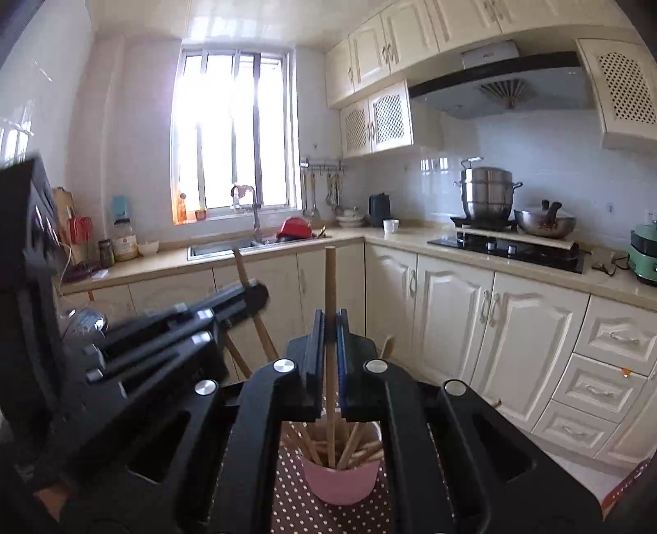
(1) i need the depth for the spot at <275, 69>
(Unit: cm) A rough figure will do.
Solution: The depth is 167 cm.
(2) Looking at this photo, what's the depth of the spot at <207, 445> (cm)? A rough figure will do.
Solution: Roughly 4 cm from the viewpoint.
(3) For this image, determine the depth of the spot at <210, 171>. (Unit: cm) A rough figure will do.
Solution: It's about 156 cm away.
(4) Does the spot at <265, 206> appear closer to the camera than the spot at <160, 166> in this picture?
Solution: No.
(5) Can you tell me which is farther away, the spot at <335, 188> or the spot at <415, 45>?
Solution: The spot at <335, 188> lies farther out.
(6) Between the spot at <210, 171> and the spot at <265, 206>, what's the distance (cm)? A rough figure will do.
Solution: It's about 48 cm.
